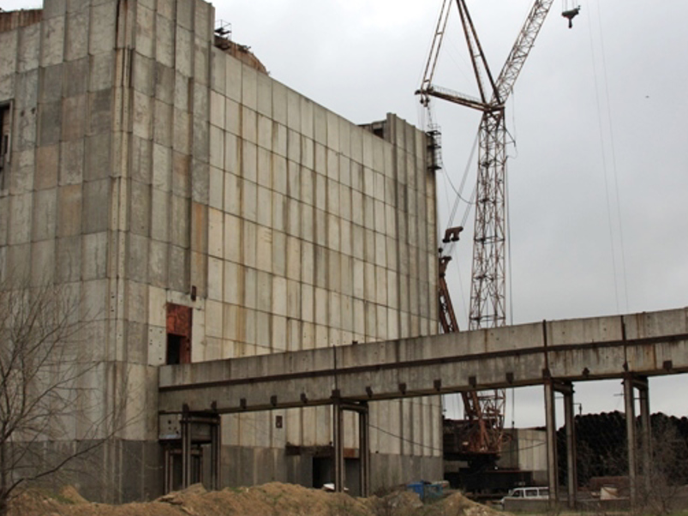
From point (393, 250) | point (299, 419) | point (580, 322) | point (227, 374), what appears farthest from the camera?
point (393, 250)

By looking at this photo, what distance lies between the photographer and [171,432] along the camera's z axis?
47.2 m

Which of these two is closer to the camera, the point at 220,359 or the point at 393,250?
the point at 220,359

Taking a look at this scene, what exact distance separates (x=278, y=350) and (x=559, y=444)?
25908 millimetres

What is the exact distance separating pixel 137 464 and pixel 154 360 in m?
4.41

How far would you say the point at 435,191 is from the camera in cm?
7107

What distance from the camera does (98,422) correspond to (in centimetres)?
4367

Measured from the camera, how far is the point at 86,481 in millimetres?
43745

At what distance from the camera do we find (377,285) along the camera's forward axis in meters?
63.8

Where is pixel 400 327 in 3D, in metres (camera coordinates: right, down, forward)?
(3.38, 4.17, 65.58)

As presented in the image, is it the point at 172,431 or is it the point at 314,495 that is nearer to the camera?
the point at 314,495

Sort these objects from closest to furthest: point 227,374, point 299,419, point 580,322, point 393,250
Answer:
point 580,322
point 227,374
point 299,419
point 393,250

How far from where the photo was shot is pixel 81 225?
46.4m

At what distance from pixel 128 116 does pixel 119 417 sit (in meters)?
12.8

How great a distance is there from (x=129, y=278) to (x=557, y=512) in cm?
2167

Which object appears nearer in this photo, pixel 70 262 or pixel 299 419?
pixel 70 262

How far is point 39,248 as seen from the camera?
156 feet

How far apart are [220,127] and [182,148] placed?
3271 millimetres

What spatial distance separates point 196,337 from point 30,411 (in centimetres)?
2841

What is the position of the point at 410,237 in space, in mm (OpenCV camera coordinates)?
(4146, -1308, 67902)

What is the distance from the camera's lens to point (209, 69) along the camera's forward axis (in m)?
51.8

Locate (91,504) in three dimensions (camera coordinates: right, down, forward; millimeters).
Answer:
(-8151, 7936, 35474)

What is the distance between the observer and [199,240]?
5008 cm
